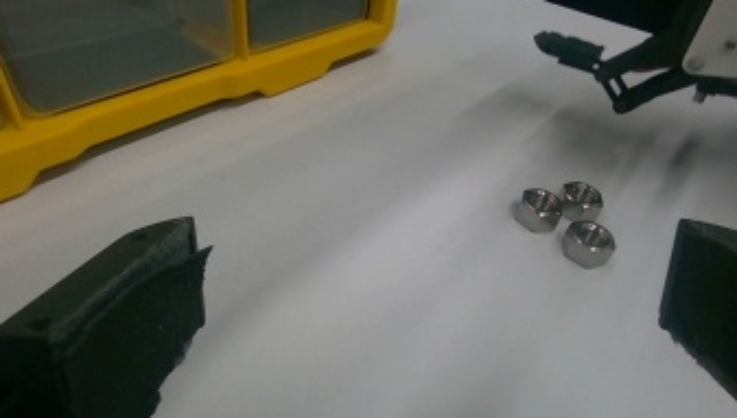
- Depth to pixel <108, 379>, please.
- Approximately 0.068 m.
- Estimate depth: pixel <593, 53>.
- 0.278 m.
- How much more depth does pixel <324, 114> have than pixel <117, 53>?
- Something like 0.066 m.
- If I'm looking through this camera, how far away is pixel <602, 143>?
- Roughly 0.315 m from the viewpoint.
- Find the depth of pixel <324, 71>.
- 0.333 m from the camera.
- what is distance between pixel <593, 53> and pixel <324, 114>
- Just about 0.168 m.
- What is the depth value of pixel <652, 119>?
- That's 0.351 m.
